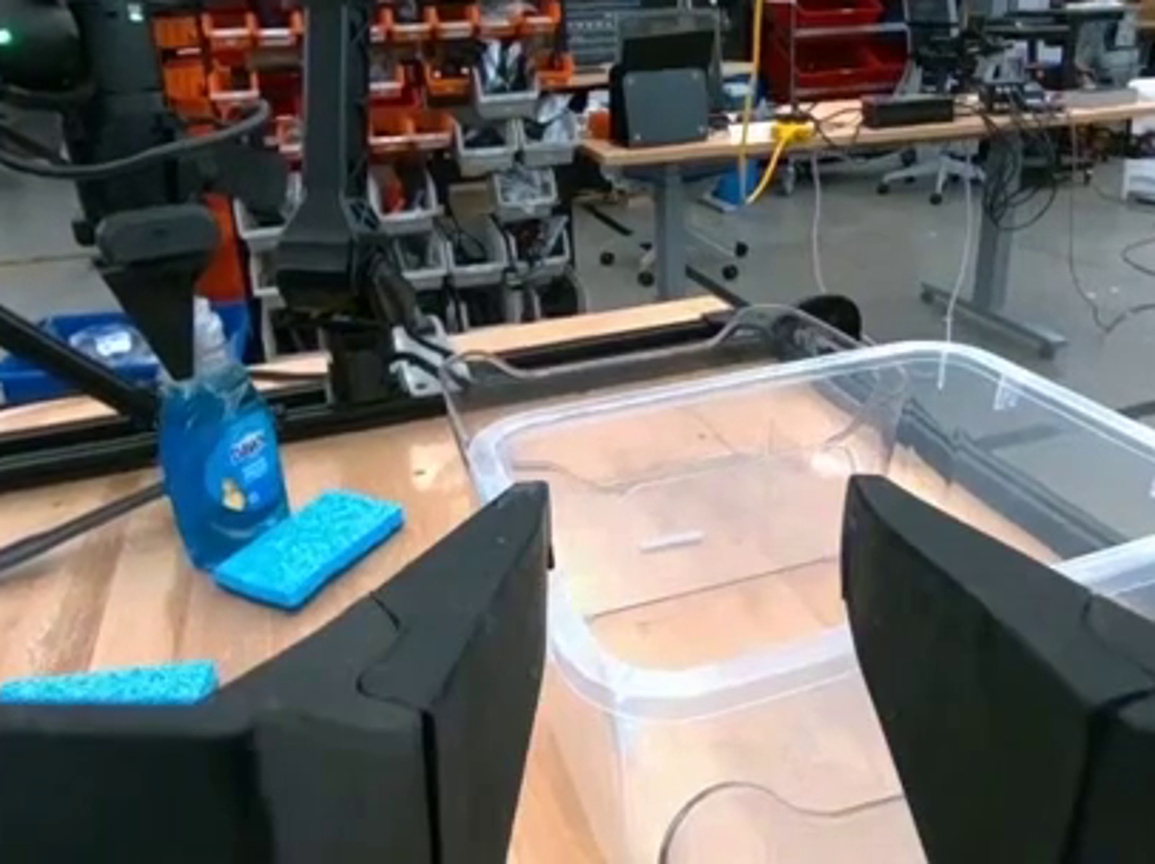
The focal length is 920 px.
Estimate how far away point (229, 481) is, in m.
0.54
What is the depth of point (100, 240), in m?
0.43
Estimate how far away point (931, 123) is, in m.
2.61
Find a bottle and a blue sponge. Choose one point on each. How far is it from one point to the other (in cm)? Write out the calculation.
Bottle: at (217, 441), depth ~ 53.1 cm
Blue sponge: at (339, 527), depth ~ 57.6 cm
Offset across the image ~ 8.2 cm
Depth offset = 57.6 - 53.1 = 4.5 cm
Total distance = sqrt(offset across the image**2 + depth offset**2) = sqrt(8.2**2 + 4.5**2) = 9.4 cm
